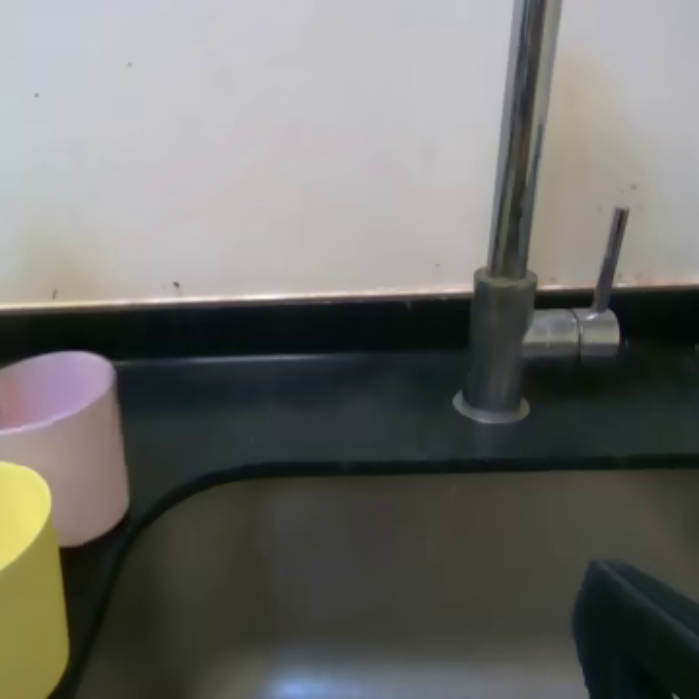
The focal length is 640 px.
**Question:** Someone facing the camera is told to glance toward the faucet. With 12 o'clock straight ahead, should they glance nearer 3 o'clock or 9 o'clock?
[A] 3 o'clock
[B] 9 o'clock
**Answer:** B

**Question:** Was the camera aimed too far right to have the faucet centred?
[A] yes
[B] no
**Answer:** B

